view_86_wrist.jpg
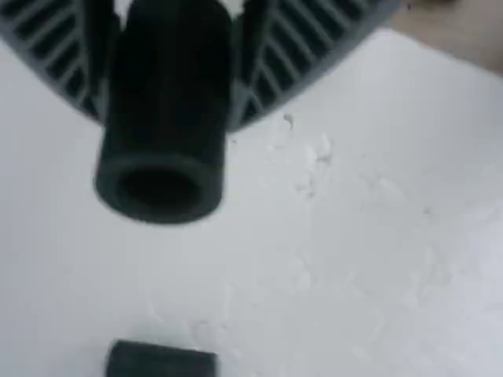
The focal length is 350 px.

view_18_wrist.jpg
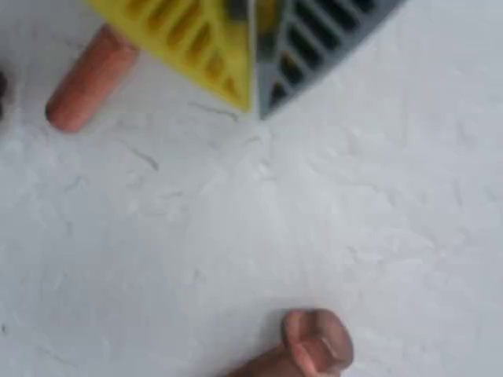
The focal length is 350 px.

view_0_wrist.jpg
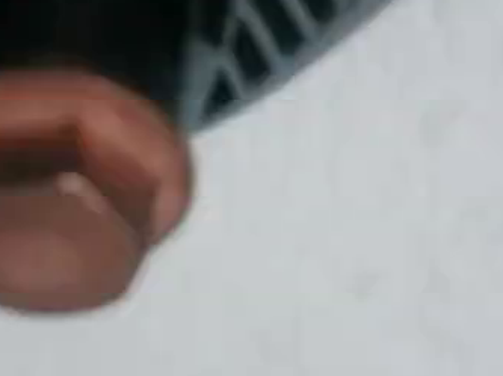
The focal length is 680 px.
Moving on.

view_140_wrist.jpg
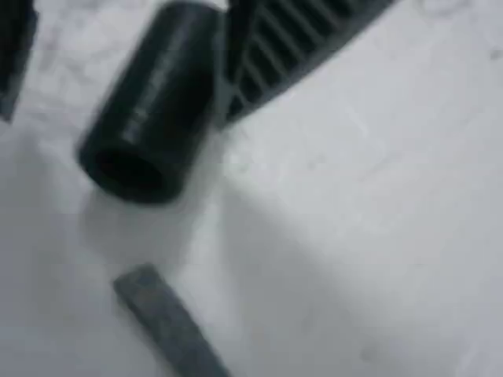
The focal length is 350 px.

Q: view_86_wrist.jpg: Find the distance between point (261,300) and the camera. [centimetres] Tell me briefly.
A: Roughly 26 centimetres.
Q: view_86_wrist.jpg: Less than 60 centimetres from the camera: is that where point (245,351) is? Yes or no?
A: yes
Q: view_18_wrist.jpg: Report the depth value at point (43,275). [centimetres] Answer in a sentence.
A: That's 15 centimetres.
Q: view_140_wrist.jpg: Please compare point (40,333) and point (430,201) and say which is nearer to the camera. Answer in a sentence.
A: It looks like point (430,201) is nearer.
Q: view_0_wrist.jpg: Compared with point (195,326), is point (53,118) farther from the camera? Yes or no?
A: no
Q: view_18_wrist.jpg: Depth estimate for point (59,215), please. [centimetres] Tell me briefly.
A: About 15 centimetres from the camera.
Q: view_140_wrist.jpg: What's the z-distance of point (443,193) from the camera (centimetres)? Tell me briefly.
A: 14 centimetres.
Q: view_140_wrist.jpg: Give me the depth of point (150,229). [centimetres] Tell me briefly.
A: Roughly 15 centimetres.
